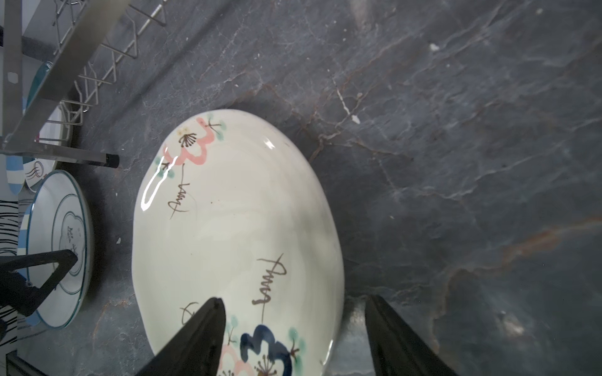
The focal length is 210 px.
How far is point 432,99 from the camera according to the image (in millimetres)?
106

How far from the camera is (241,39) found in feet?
0.557

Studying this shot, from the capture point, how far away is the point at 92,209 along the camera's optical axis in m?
0.295

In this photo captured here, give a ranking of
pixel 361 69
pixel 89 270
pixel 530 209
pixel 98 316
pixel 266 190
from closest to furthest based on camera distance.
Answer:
pixel 530 209, pixel 361 69, pixel 266 190, pixel 89 270, pixel 98 316

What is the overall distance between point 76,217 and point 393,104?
0.425 metres

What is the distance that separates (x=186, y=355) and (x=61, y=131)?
1.326 ft

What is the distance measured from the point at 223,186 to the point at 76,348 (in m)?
0.363

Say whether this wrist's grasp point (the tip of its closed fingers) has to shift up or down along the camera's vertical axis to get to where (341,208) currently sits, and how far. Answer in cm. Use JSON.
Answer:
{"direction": "up", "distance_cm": 3.8}

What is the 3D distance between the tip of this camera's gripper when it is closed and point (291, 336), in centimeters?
4.9

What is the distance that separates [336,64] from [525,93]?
0.090 metres

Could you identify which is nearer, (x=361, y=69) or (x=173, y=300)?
(x=361, y=69)

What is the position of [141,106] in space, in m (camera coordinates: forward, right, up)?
(0.241, -0.175, 0.087)

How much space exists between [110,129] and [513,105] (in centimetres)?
38.8

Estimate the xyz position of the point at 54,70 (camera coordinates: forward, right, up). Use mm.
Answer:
(130, -150, 68)

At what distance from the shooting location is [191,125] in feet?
0.540

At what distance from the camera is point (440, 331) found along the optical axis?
0.329 ft

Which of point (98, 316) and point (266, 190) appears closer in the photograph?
point (266, 190)

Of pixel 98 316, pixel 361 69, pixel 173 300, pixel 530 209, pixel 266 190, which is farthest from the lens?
pixel 98 316

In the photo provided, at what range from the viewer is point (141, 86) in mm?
241

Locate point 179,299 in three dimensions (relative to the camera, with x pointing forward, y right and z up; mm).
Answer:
(185, -101, -94)

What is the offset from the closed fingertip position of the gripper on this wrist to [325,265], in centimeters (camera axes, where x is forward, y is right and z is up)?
(2.1, 1.9, 1.0)

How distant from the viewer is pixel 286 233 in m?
0.141

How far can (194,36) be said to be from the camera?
0.652ft

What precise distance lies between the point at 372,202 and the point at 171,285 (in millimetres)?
188

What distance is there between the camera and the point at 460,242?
0.322ft

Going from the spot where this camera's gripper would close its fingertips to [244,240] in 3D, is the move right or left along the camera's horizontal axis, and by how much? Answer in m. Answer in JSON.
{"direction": "left", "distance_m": 0.036}

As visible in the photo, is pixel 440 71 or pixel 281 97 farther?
pixel 281 97
